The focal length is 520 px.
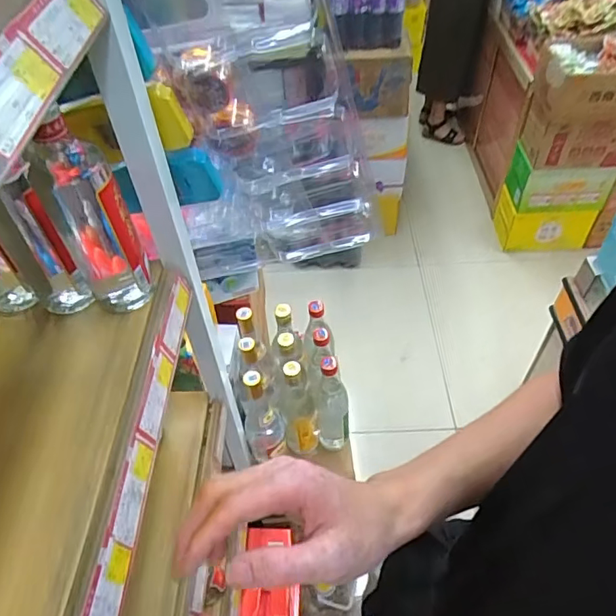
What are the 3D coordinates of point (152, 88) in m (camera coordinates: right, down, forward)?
(-0.138, -0.196, 0.460)

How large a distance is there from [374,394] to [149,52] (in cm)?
167.1

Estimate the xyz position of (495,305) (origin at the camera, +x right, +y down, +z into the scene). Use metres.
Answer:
(0.783, -0.010, 2.157)

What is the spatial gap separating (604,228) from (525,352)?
59.7 centimetres

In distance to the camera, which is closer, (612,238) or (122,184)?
(122,184)

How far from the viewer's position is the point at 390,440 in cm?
177.4

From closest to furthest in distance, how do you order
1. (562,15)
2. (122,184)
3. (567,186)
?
1. (122,184)
2. (562,15)
3. (567,186)

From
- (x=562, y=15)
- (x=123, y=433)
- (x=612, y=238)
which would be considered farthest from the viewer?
(x=562, y=15)

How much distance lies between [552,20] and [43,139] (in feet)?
6.153

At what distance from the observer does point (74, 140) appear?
0.420 m

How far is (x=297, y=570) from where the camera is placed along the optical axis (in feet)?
1.036

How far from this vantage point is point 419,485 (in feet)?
1.304

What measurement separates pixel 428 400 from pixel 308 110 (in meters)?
1.717

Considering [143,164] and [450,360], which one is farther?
[450,360]

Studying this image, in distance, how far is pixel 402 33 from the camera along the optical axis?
1.663 m

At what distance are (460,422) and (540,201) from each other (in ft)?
3.040

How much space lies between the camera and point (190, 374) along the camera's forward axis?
912 millimetres

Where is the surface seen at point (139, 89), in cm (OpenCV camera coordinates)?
(-14.1, -18.3, 43.3)

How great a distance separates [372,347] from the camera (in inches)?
78.14

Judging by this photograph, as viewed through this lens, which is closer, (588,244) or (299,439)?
(299,439)

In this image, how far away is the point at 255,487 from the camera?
0.339m

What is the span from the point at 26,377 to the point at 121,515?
0.172 meters

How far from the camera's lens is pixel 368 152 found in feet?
6.323
